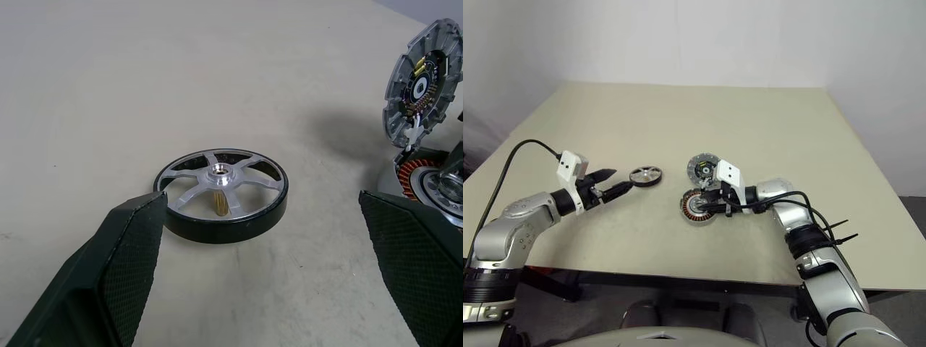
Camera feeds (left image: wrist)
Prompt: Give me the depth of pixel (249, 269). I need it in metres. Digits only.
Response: 0.156

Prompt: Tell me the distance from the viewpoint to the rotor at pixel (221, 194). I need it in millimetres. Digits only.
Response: 157

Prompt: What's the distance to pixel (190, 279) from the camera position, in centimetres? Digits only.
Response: 14.7

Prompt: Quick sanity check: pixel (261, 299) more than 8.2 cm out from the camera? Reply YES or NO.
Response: YES

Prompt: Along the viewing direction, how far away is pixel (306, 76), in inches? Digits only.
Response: 12.9

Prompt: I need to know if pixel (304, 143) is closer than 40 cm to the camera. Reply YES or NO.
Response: YES

